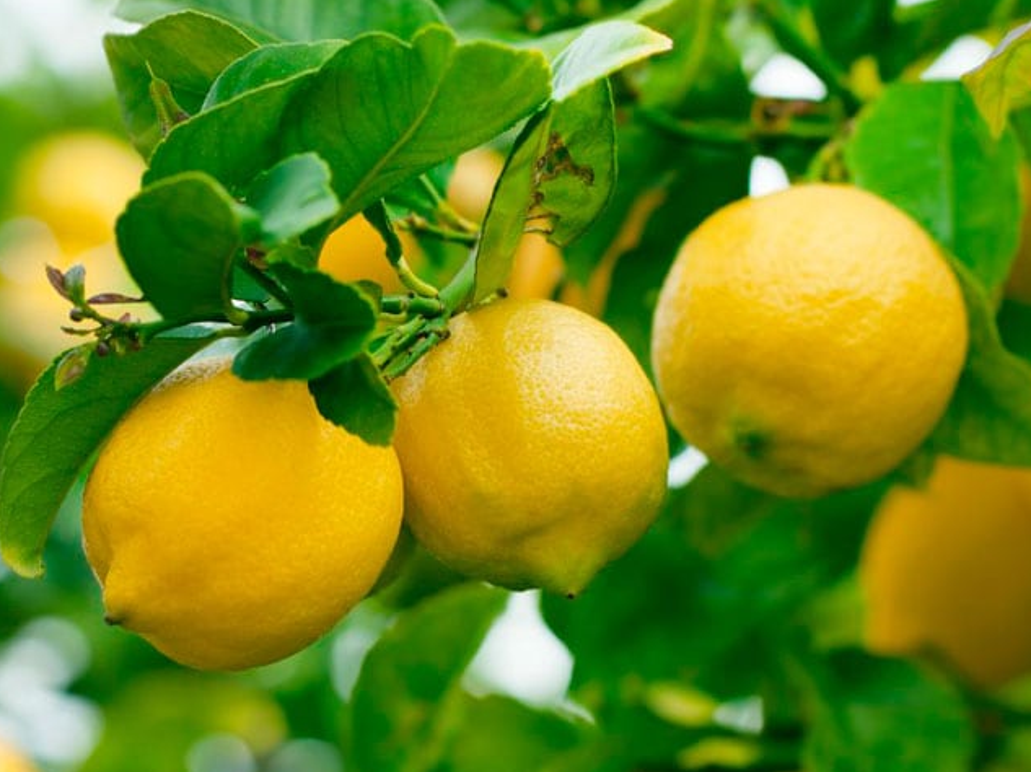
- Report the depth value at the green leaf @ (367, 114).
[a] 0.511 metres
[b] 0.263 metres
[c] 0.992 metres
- [a] 0.511 metres
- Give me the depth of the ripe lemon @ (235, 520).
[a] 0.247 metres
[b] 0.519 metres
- [b] 0.519 metres
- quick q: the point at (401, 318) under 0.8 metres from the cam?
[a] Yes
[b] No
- [a] Yes
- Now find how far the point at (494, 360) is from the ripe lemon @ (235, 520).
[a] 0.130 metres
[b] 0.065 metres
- [b] 0.065 metres
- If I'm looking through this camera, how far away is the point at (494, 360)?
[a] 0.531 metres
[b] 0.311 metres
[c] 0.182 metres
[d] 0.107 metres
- [a] 0.531 metres
